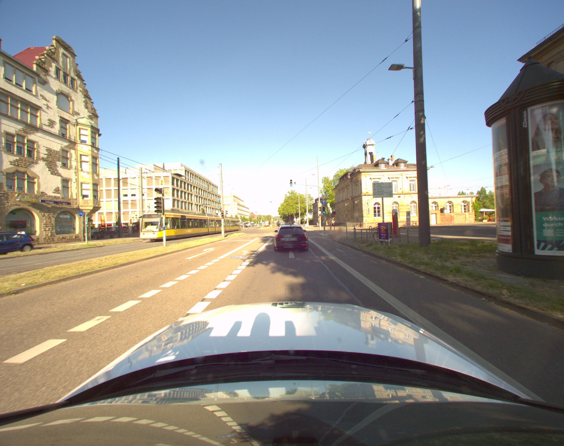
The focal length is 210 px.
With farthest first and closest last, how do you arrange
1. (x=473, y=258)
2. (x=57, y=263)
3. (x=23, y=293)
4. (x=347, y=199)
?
(x=347, y=199), (x=57, y=263), (x=473, y=258), (x=23, y=293)

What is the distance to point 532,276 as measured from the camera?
16.1 ft

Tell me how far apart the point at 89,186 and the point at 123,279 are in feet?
102

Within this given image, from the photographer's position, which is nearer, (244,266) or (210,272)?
(210,272)

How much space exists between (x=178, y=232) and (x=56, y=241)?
1446cm

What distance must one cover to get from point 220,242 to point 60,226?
22953mm

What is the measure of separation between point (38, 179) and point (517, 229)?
37.2 meters

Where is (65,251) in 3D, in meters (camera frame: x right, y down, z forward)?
(-15.08, 2.01, 14.42)

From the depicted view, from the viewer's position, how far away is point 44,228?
2320cm

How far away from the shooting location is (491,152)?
18.9 feet

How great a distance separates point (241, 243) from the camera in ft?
55.3

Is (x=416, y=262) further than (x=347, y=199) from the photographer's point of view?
No

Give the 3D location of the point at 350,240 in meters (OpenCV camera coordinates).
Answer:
(4.53, 1.33, 14.88)

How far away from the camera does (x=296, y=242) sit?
10620 millimetres

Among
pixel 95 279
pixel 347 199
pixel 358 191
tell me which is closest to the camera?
pixel 95 279

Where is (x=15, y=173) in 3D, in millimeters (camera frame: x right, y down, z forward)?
(-26916, -4695, 20995)

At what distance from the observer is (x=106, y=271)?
702 centimetres

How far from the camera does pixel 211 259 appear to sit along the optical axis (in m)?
9.11

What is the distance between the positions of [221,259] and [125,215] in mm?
79067

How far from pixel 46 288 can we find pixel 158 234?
17044mm

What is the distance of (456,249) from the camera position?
8.47 m

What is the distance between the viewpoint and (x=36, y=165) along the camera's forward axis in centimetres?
2266

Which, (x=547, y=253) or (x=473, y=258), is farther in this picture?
(x=473, y=258)
